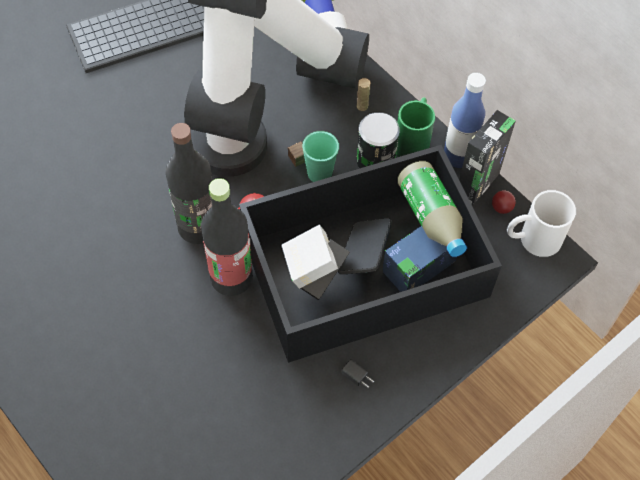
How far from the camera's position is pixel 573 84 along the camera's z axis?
205.9cm

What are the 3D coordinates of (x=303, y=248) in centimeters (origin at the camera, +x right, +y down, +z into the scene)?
(-2.8, 1.4, 170.4)

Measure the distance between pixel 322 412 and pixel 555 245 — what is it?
516mm

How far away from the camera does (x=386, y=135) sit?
1827 millimetres

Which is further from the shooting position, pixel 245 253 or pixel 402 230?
pixel 402 230

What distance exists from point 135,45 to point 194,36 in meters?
0.121

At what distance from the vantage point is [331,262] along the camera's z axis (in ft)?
5.466

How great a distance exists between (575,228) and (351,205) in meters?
0.744

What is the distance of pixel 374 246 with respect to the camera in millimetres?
1768

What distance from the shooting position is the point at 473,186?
1.837 metres

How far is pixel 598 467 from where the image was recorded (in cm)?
240.9

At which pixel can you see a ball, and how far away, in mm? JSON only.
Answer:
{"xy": [503, 202], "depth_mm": 1844}

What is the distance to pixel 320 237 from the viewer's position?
1700 millimetres

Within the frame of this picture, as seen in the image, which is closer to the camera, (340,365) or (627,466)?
(340,365)

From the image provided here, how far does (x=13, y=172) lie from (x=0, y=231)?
0.423ft

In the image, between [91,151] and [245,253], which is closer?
[245,253]

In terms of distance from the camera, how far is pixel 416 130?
1837 millimetres

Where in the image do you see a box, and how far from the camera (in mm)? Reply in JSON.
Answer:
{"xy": [486, 155], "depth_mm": 1740}

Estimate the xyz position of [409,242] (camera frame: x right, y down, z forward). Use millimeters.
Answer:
(156, 4, 1752)
